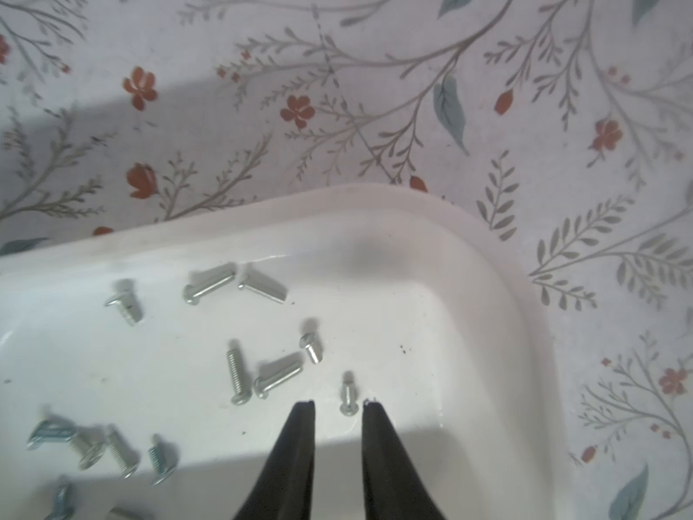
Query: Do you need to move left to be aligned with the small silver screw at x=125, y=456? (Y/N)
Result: Y.
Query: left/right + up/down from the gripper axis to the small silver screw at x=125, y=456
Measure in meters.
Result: Left by 0.110m, down by 0.066m.
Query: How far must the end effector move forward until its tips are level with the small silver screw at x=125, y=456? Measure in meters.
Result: 0.027m.
